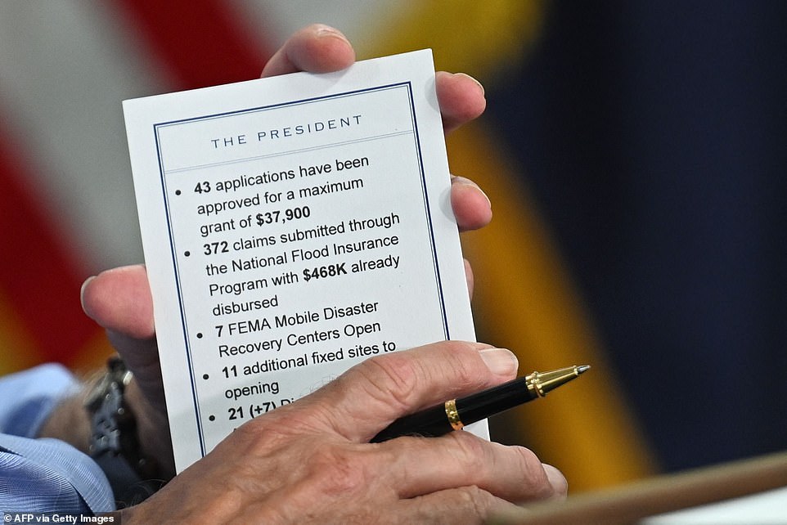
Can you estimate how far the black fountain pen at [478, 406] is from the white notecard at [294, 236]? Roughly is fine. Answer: about 91 millimeters
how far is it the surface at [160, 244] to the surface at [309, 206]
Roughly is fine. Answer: about 54 millimeters
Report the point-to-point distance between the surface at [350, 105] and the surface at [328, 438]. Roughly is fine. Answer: about 122 millimeters
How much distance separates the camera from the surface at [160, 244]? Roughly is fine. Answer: about 392 millimeters
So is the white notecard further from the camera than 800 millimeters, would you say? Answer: no
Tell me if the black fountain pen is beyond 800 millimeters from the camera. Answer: no
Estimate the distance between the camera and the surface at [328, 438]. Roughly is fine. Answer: about 340 millimeters
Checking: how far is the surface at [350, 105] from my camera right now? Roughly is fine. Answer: about 396 millimeters
